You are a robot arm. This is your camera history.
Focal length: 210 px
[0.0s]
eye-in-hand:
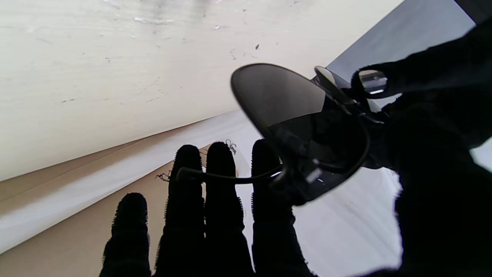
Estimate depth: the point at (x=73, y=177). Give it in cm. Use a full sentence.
From the viewpoint of this photo, the point at (x=73, y=177) is 36.9 cm away.
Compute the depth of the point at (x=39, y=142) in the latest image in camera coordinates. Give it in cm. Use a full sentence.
The point at (x=39, y=142) in the latest image has a depth from the camera of 27.8 cm.
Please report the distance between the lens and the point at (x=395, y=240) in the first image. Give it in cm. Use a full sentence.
Seen from the camera, the point at (x=395, y=240) in the first image lies at a depth of 64.4 cm.
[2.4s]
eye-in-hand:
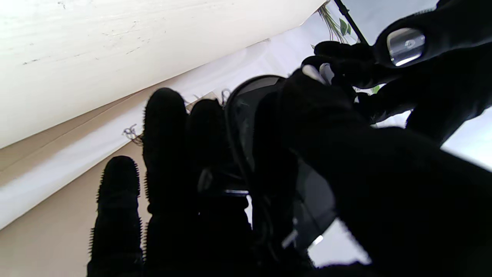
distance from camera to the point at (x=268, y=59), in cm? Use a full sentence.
Looking through the camera, the point at (x=268, y=59) is about 67.9 cm away.
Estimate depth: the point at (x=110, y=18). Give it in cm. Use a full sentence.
By my estimate, the point at (x=110, y=18) is 22.3 cm from the camera.
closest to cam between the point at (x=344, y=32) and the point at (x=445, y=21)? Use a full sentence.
The nearer to the camera, of the point at (x=344, y=32) and the point at (x=445, y=21), is the point at (x=445, y=21).
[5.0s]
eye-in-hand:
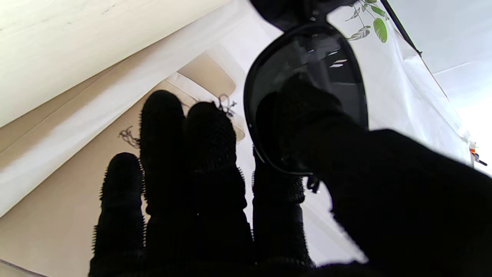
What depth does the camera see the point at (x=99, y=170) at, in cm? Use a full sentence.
The point at (x=99, y=170) lies at roughly 36.3 cm from the camera.
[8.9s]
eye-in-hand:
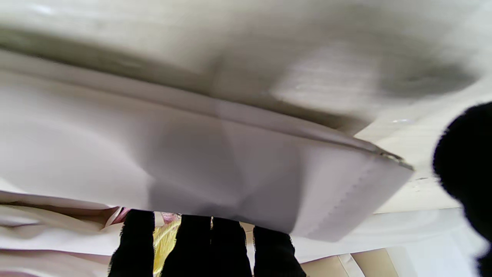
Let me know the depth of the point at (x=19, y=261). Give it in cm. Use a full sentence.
The distance from the camera to the point at (x=19, y=261) is 13.2 cm.
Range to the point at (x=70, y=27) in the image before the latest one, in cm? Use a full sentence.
The camera sees the point at (x=70, y=27) in the image before the latest one at a depth of 24.1 cm.
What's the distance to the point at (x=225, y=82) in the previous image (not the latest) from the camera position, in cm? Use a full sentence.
In camera coordinates, the point at (x=225, y=82) in the previous image (not the latest) has a depth of 50.5 cm.
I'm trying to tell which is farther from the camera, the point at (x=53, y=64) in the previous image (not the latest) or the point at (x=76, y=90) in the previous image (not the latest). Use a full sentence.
Measured from the camera, the farther of the point at (x=53, y=64) in the previous image (not the latest) and the point at (x=76, y=90) in the previous image (not the latest) is the point at (x=76, y=90) in the previous image (not the latest).
